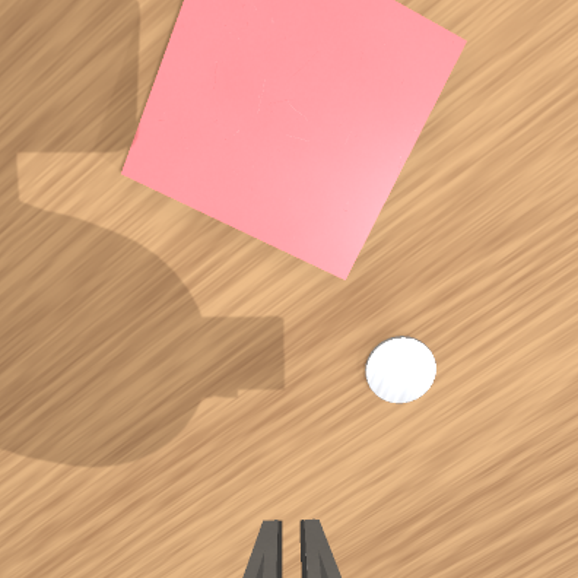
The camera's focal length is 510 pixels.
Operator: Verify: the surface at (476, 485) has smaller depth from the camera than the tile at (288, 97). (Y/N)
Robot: N
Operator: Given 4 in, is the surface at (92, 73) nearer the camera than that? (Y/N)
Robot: N
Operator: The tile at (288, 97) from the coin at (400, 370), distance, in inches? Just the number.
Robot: 3.5
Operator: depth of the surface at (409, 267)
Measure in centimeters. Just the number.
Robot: 16.2
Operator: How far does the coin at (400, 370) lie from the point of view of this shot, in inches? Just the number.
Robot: 6.5
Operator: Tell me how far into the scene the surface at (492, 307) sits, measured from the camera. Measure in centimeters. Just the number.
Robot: 16.4
